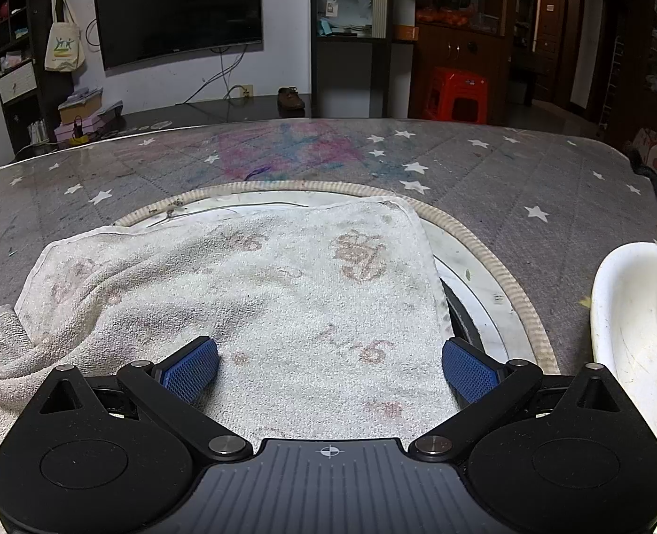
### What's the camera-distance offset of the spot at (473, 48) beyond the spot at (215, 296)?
around 171.1 centimetres

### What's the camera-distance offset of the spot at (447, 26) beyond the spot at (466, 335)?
around 162.4 centimetres

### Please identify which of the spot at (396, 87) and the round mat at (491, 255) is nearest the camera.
the round mat at (491, 255)

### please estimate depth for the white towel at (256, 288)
around 19.6 centimetres

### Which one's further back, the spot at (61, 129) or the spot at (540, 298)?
the spot at (61, 129)

